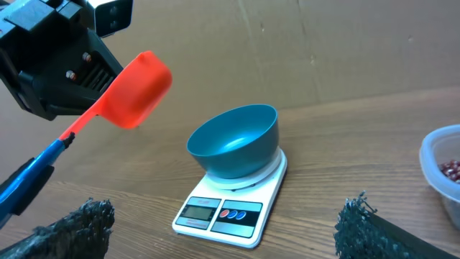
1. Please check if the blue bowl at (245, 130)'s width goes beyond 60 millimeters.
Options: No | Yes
Yes
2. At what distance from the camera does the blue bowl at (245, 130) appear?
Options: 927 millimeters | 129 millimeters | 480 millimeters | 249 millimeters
480 millimeters
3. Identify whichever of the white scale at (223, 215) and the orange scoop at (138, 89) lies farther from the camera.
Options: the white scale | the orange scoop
the white scale
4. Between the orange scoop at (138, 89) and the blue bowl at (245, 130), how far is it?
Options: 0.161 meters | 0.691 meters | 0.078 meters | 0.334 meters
0.334 meters
